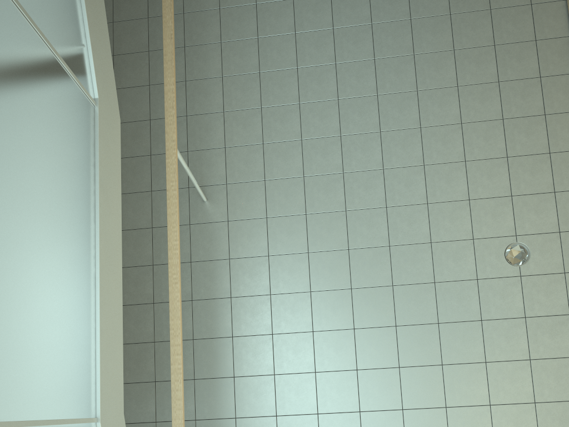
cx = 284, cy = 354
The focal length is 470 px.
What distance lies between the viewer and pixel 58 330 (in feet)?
6.10

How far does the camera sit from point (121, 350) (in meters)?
2.38

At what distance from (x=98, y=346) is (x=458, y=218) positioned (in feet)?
9.55

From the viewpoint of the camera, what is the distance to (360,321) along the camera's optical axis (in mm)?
3702

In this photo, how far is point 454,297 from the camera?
12.0 ft

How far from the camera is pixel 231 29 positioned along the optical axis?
13.4 feet

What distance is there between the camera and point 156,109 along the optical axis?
4.08m

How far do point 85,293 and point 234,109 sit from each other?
2670 mm

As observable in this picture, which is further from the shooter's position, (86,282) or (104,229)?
(104,229)

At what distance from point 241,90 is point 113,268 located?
2529 mm

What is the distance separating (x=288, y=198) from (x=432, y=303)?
1.44 metres

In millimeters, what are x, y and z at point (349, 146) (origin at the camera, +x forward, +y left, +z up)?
(3872, -536, 1708)

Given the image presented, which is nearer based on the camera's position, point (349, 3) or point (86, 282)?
point (86, 282)

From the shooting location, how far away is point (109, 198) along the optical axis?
2.35 m

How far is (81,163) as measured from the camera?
212 cm

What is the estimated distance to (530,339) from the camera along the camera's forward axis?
3.56 metres

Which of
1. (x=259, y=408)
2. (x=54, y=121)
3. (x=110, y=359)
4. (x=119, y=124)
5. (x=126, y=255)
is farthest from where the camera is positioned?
(x=126, y=255)

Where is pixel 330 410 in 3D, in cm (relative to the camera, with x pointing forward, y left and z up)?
(365, -35, -43)

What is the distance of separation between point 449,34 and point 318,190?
1.69 meters

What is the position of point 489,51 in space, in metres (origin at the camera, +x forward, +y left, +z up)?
(3.85, -1.67, 2.47)

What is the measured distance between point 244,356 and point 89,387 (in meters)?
1.78

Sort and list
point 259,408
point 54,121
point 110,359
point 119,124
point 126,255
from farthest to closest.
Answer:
1. point 126,255
2. point 259,408
3. point 119,124
4. point 110,359
5. point 54,121
